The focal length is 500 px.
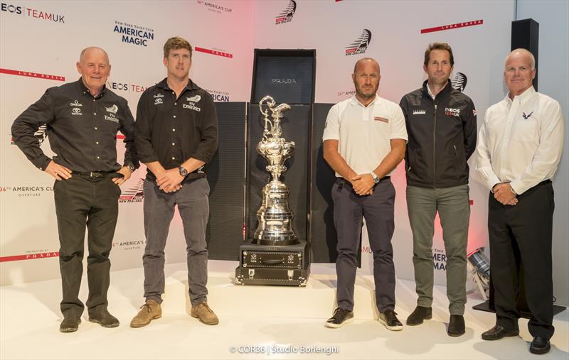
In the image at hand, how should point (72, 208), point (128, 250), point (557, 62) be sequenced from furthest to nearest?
point (128, 250)
point (557, 62)
point (72, 208)

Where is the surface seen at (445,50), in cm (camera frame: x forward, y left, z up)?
(338, -109, 88)

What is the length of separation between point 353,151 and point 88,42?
3232 mm

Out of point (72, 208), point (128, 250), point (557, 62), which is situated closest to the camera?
point (72, 208)

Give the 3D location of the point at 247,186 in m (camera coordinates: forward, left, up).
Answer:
(4.32, 0.32, -0.06)

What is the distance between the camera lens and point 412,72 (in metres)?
5.21

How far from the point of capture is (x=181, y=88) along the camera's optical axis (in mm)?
3471

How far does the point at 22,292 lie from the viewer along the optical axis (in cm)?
432

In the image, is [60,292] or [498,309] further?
[60,292]

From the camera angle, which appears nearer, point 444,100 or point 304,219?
point 444,100

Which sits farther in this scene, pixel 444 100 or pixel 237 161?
pixel 237 161

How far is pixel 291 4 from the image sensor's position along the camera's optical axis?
20.2 feet

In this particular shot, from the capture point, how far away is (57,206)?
127 inches

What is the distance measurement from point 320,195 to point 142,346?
74.7 inches

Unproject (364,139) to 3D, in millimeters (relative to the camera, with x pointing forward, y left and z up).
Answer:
(3422, -548, 278)

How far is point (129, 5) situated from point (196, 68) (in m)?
1.05

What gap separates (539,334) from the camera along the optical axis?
304 centimetres

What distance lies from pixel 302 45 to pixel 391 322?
378 cm

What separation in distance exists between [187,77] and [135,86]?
2278mm

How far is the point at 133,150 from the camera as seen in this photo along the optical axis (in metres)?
3.55

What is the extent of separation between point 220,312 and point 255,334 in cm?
55

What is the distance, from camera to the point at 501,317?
327cm

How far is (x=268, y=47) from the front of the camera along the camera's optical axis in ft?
20.9
